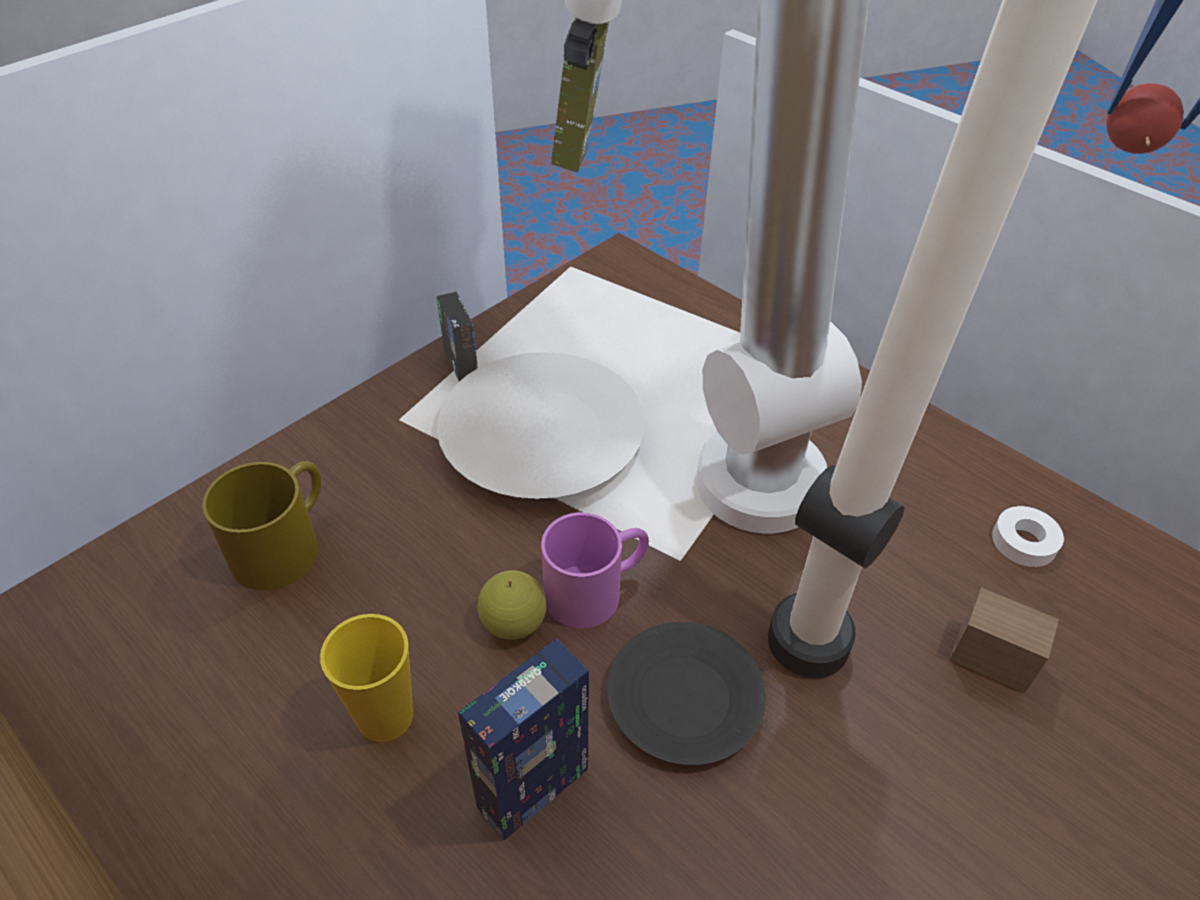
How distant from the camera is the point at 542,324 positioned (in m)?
1.235

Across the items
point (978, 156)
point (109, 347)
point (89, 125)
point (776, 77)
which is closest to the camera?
point (978, 156)

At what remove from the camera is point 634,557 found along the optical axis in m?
0.937

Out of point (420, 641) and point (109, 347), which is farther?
point (109, 347)

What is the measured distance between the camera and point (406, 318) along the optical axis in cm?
156.2

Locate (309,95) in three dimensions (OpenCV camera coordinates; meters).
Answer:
(-0.377, -0.460, 1.217)

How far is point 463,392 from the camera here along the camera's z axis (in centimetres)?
111.6

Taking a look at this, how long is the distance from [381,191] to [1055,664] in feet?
3.530

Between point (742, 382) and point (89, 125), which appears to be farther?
point (89, 125)

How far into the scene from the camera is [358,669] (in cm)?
82.4

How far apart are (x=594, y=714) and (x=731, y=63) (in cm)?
97.0

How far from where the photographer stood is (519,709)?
673 millimetres

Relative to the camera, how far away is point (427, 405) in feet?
3.696

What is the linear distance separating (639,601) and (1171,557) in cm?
56.4

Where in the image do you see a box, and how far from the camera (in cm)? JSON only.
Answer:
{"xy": [527, 737], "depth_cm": 68.7}

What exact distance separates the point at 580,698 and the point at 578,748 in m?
0.080

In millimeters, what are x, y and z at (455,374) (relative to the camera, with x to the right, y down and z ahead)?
(-179, -94, 1163)

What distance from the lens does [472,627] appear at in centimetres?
91.4
